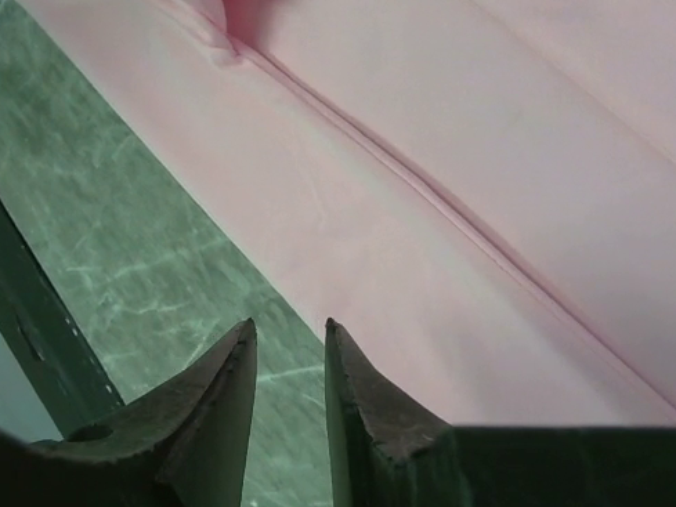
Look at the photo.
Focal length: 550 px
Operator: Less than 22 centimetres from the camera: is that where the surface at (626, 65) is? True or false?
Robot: True
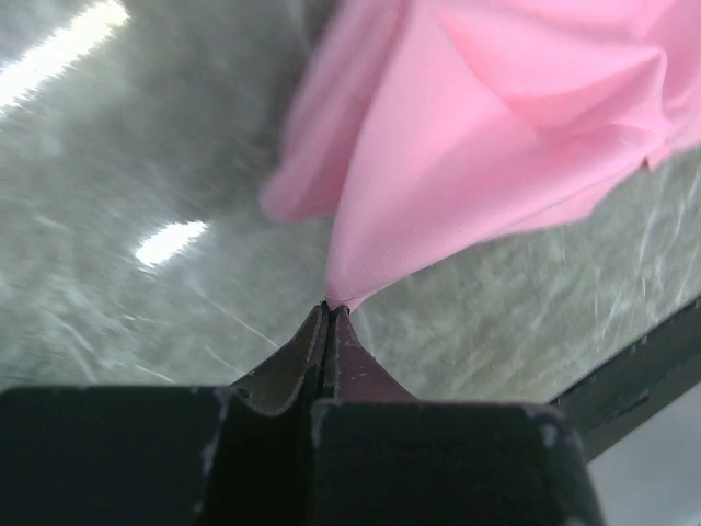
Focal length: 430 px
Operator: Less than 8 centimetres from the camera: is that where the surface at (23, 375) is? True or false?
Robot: False
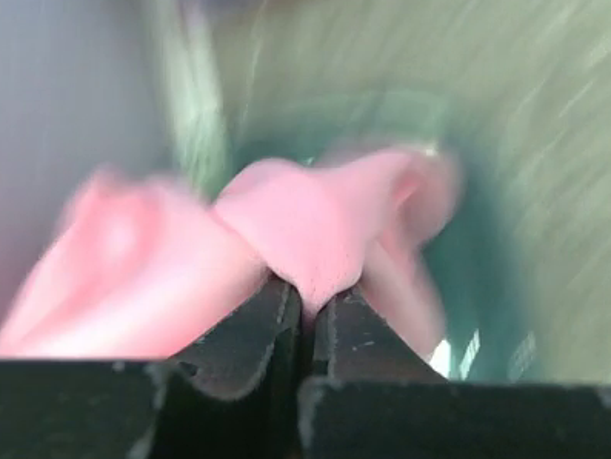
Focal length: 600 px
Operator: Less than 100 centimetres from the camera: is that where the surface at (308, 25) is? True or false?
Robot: True
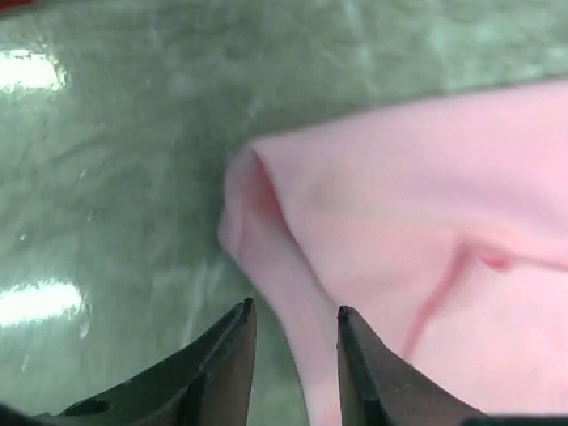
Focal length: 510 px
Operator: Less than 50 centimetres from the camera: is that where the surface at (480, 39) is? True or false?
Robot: True
